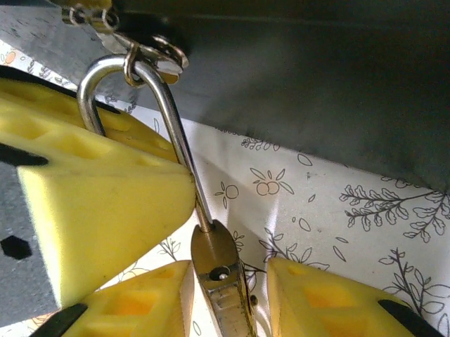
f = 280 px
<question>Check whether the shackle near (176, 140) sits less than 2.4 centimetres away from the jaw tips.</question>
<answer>no</answer>
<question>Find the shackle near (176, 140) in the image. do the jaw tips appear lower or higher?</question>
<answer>lower</answer>
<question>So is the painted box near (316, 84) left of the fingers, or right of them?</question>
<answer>right</answer>
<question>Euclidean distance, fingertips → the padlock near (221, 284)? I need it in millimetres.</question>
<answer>19</answer>
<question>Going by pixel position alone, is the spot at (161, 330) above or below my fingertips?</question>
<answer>below</answer>
